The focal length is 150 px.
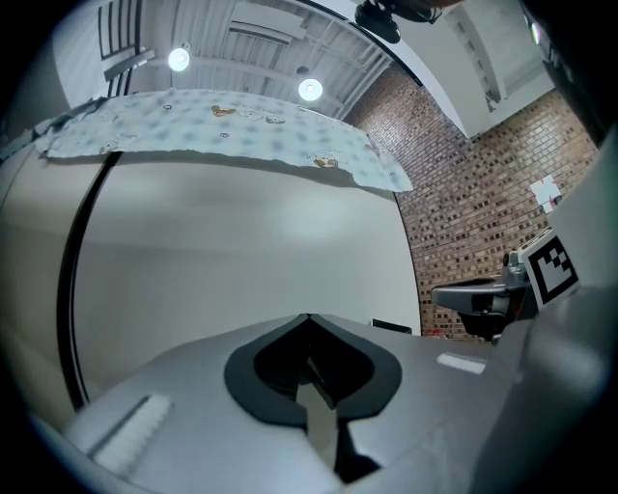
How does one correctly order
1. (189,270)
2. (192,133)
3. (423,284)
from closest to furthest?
(189,270) < (192,133) < (423,284)

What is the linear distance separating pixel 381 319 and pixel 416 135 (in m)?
3.00

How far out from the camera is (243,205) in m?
0.27

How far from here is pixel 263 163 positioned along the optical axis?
1.021ft

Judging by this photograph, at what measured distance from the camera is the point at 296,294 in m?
0.25

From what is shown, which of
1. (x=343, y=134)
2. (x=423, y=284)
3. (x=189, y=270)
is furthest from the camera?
(x=423, y=284)

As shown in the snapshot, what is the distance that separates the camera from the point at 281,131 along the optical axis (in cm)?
35.1

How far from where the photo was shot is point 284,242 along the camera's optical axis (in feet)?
0.90

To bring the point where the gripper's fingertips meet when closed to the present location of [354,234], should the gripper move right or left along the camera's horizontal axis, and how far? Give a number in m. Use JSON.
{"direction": "right", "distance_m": 0.104}

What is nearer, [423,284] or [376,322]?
[376,322]

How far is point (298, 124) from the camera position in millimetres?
397

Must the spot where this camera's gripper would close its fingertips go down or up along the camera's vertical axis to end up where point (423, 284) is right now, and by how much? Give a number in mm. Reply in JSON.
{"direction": "down", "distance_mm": 480}

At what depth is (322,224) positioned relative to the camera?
12.64 inches

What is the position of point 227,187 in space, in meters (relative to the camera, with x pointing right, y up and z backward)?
(-0.166, 0.116, -0.262)

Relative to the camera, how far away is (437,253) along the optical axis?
5.005 ft

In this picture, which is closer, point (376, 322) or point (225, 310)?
point (225, 310)

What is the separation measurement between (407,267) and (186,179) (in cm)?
60.9

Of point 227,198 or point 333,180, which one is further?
point 333,180

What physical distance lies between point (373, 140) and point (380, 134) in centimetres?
291.5

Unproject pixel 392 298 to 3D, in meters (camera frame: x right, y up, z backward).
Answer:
(0.216, -0.140, -0.337)

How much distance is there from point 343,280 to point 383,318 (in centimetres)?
15.1

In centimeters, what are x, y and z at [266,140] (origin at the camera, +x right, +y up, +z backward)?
(-10.9, 26.4, -31.4)

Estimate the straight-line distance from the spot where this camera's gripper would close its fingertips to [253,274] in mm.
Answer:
163

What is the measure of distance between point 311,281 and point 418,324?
382mm

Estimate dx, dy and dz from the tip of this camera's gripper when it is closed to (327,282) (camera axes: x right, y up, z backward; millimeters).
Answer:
(29, -21, -174)

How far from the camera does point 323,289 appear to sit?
276 millimetres

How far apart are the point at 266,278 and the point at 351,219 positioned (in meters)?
0.25
